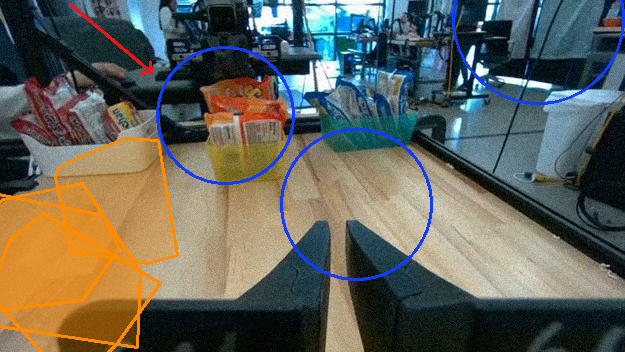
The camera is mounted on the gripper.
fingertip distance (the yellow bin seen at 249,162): 40.5 cm
